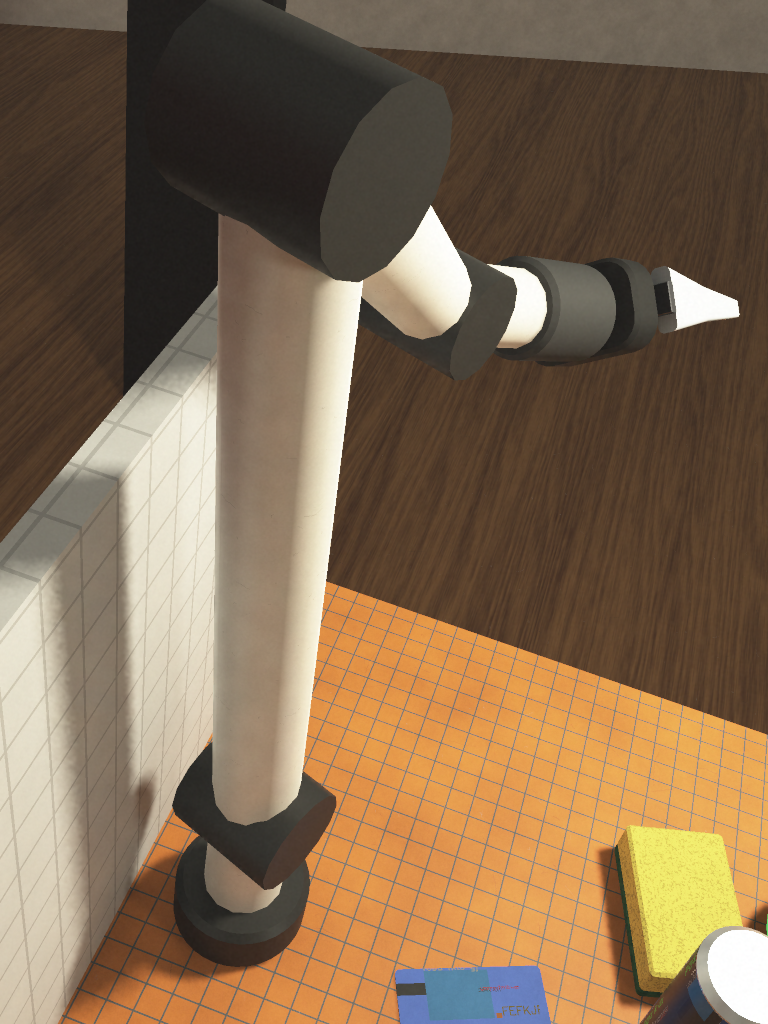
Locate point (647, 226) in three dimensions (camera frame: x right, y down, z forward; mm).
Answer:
(673, -729, 2911)

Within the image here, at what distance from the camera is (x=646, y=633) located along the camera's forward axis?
6.139ft

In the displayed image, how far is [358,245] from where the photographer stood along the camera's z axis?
12.08 inches

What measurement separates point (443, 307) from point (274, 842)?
0.874 ft

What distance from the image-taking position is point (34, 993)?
0.534 m

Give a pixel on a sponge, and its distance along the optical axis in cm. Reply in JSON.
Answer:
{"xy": [671, 899], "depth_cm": 67.7}

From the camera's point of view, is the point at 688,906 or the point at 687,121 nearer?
the point at 688,906

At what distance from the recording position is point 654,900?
0.675 meters

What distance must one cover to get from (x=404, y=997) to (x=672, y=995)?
154 millimetres

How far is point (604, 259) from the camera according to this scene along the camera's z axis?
0.663 meters

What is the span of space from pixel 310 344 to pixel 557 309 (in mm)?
300

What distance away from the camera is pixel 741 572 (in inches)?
79.43

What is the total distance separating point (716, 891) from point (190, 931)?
312 millimetres

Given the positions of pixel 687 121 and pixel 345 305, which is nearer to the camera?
pixel 345 305

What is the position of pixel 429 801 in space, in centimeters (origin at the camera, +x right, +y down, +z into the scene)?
(2.9, 18.6, 73.2)

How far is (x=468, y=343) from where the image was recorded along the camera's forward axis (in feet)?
1.828

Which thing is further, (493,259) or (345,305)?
(493,259)

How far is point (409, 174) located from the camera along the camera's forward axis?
30.9 centimetres
